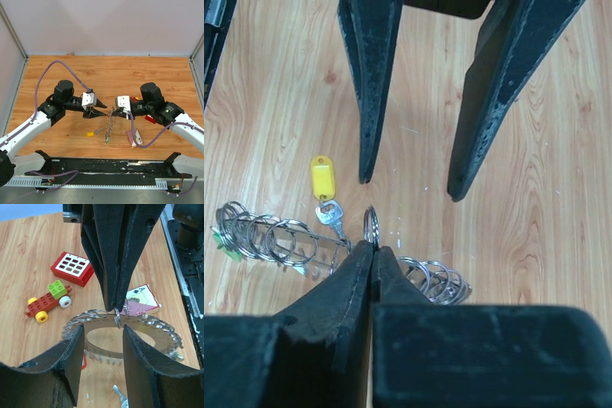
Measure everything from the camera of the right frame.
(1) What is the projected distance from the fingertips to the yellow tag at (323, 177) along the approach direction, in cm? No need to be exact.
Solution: 18 centimeters from the fingertips.
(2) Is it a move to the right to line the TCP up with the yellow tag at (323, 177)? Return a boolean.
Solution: False
